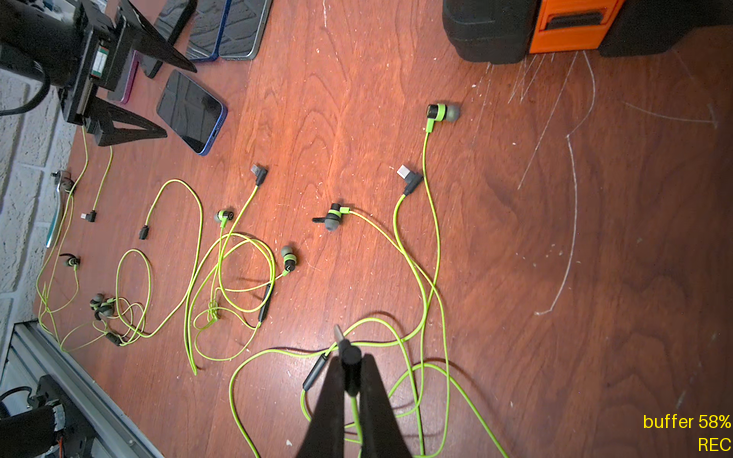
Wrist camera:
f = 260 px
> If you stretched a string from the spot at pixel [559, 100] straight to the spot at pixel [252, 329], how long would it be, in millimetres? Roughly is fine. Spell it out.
three hundred eighteen millimetres
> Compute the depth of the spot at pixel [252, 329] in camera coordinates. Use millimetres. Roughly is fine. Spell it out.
two hundred sixty-eight millimetres
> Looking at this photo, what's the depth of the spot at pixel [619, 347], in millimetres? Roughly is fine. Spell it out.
one hundred forty-eight millimetres
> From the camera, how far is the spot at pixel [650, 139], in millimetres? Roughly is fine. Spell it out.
one hundred fifty-two millimetres
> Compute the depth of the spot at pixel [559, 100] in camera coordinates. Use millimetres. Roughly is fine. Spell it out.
one hundred seventy-four millimetres
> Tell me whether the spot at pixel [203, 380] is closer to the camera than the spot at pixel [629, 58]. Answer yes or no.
no
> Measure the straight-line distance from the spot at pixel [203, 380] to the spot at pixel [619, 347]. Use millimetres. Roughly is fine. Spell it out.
three hundred sixty-six millimetres
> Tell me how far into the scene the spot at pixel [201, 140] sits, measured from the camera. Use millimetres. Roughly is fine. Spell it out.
three hundred forty millimetres
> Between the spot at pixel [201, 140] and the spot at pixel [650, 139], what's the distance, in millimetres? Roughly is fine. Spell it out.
four hundred twenty-five millimetres
